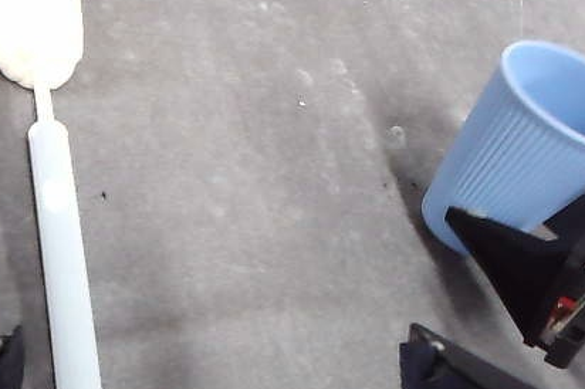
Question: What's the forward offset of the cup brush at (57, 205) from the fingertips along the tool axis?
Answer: 16.6 centimetres

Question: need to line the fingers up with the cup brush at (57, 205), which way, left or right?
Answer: left

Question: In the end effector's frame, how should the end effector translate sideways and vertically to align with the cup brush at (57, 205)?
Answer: 7.3 centimetres to the left / 2.7 centimetres down

